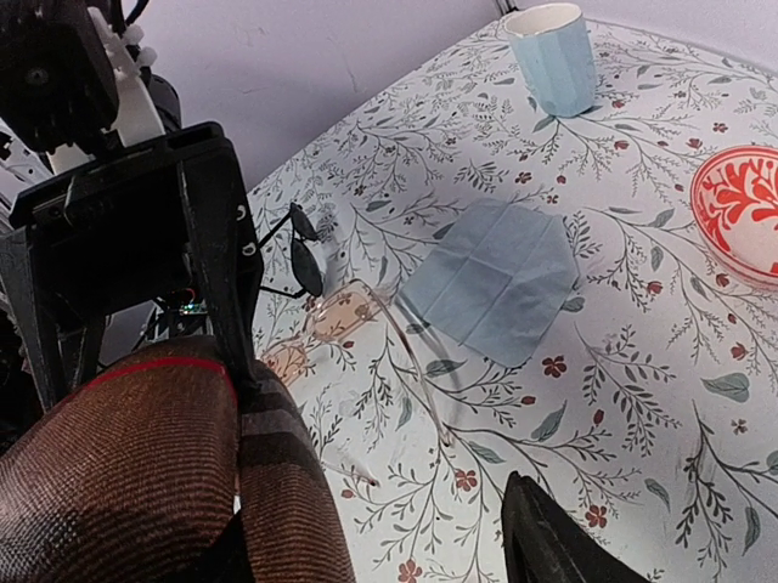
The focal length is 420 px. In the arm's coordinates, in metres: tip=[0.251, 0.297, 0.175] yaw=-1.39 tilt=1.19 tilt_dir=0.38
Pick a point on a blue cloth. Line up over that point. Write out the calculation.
Blue cloth: pixel (492, 286)
Where the gripper would land: (525, 537)
Error right in the image ≈ 0.008 m, after correcting for the viewing angle (in raw pixels, the point is left of the landing spot)
Error up in the image ≈ 0.191 m
Image right, in the arm's axes = (cos(yaw), sin(yaw)) = (cos(-1.39), sin(-1.39)) = (0.180, -0.984)
Image up, in the arm's axes = (-sin(yaw), cos(yaw)) = (0.984, 0.180)
Move = error right × image right + error up × image up = 0.008 × (0.180, -0.984) + 0.191 × (0.984, 0.180) = (0.189, 0.027) m
New position = tip + move = (0.251, 0.297) + (0.189, 0.027) = (0.440, 0.324) m
Distance to move = √(0.189² + 0.027²) = 0.191 m
Lined up before moving (within 0.02 m)? 0.191 ≥ 0.02, so no
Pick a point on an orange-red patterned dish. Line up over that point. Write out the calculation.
Orange-red patterned dish: pixel (736, 185)
Where the gripper would land: (525, 537)
Error right in the image ≈ 0.216 m
Error up in the image ≈ 0.175 m
Image right, in the arm's axes = (cos(yaw), sin(yaw)) = (cos(-1.39), sin(-1.39)) = (0.180, -0.984)
Image up, in the arm's axes = (-sin(yaw), cos(yaw)) = (0.984, 0.180)
Move = error right × image right + error up × image up = 0.216 × (0.180, -0.984) + 0.175 × (0.984, 0.180) = (0.211, -0.181) m
New position = tip + move = (0.251, 0.297) + (0.211, -0.181) = (0.462, 0.116) m
Distance to move = √(0.211² + (-0.181)²) = 0.278 m
Lined up before moving (within 0.02 m)? 0.278 ≥ 0.02, so no
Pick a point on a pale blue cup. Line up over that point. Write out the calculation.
Pale blue cup: pixel (550, 37)
Where the gripper would land: (525, 537)
Error right in the image ≈ 0.141 m
Error up in the image ≈ 0.353 m
Image right, in the arm's axes = (cos(yaw), sin(yaw)) = (cos(-1.39), sin(-1.39)) = (0.180, -0.984)
Image up, in the arm's axes = (-sin(yaw), cos(yaw)) = (0.984, 0.180)
Move = error right × image right + error up × image up = 0.141 × (0.180, -0.984) + 0.353 × (0.984, 0.180) = (0.373, -0.075) m
New position = tip + move = (0.251, 0.297) + (0.373, -0.075) = (0.624, 0.222) m
Distance to move = √(0.373² + (-0.075)²) = 0.380 m
Lined up before moving (within 0.02 m)? 0.380 ≥ 0.02, so no
